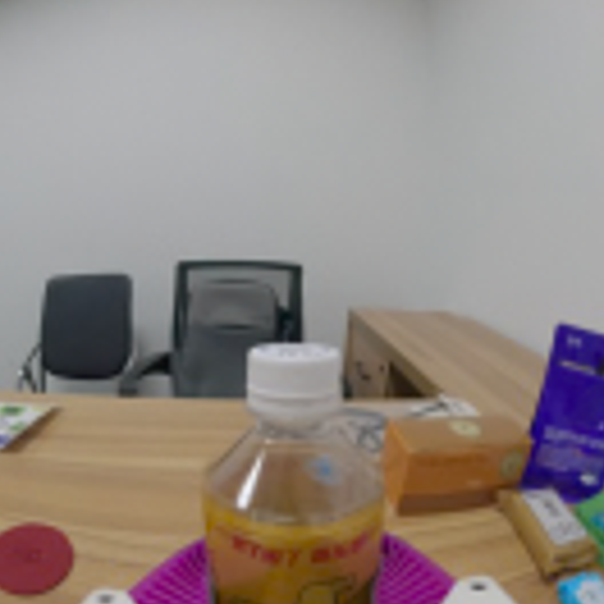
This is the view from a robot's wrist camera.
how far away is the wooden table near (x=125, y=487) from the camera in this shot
34.6 centimetres
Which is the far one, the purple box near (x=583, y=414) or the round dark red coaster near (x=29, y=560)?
The purple box
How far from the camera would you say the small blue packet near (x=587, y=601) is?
17.8 centimetres
